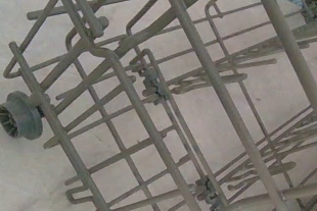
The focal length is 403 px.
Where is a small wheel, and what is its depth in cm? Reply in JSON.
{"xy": [20, 113], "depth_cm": 27.3}
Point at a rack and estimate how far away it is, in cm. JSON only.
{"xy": [199, 121], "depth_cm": 42.9}
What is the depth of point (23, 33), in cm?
32.8
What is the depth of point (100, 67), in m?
0.192
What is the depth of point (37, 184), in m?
0.305
